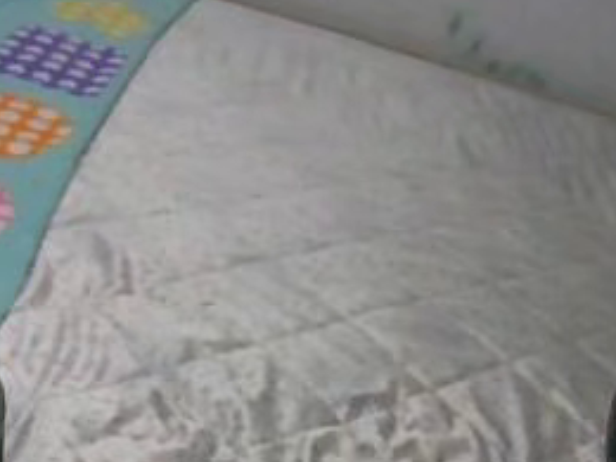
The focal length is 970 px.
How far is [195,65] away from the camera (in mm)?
1165

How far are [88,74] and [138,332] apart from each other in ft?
1.421

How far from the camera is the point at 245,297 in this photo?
0.786 m

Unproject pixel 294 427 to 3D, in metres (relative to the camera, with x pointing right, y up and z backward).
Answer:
(-0.009, -0.138, -0.663)

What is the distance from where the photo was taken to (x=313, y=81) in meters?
1.230

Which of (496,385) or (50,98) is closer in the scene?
(496,385)

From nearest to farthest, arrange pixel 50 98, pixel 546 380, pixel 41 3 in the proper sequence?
pixel 546 380 → pixel 50 98 → pixel 41 3

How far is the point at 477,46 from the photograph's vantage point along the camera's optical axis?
4.726 ft

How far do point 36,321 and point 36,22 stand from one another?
545mm

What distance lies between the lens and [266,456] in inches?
24.86

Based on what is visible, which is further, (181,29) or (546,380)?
(181,29)

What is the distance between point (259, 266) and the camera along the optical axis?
83.1 cm

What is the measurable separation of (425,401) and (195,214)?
28.0 centimetres

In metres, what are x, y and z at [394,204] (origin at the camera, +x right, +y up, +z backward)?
(0.087, 0.024, -1.005)

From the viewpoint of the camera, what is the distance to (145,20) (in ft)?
4.019

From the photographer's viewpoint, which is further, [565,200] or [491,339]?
[565,200]

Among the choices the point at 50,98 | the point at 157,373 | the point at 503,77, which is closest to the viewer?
the point at 157,373

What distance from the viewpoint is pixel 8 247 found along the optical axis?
75.3cm

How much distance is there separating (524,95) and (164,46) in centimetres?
53.0

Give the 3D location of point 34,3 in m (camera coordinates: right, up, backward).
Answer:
(-0.327, 0.268, -1.167)

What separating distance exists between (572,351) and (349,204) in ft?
0.861

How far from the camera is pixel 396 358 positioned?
0.768 meters

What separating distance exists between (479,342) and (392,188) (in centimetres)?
26.0
